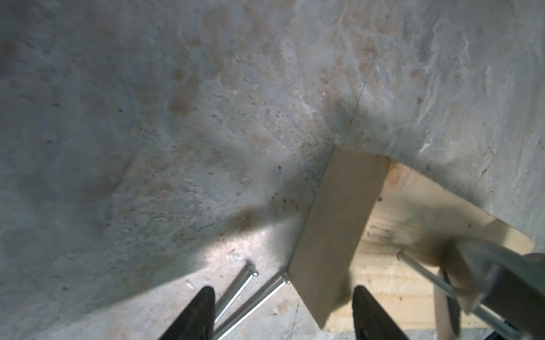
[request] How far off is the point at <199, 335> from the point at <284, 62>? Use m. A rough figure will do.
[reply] 0.11 meters
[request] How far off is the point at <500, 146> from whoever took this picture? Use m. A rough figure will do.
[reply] 0.19 meters
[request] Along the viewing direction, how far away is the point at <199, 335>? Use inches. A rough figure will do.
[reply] 3 inches
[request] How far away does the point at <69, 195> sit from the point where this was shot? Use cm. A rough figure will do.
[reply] 9 centimeters
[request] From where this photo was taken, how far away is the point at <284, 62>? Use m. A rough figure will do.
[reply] 0.10 meters
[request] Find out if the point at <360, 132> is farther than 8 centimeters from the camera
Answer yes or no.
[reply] yes
